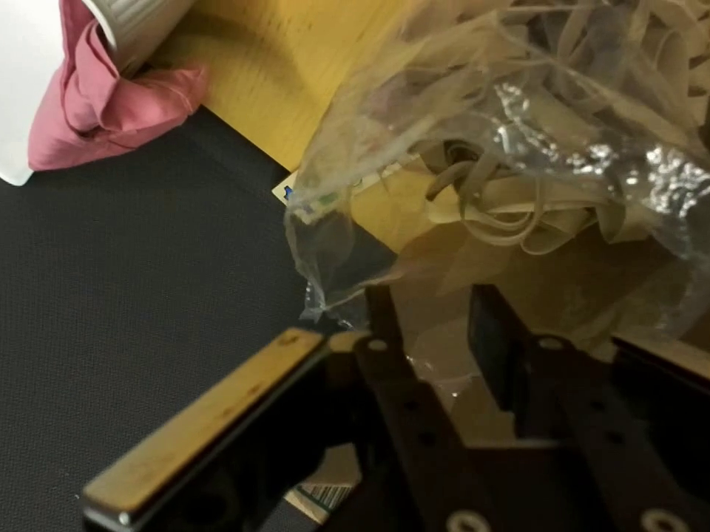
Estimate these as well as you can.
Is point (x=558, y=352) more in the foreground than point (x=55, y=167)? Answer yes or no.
yes
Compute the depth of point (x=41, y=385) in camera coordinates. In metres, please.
about 0.426 meters
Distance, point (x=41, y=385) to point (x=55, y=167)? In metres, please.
about 0.174 meters
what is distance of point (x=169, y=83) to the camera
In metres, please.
about 0.312 meters
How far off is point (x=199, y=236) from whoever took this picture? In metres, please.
about 0.516 meters
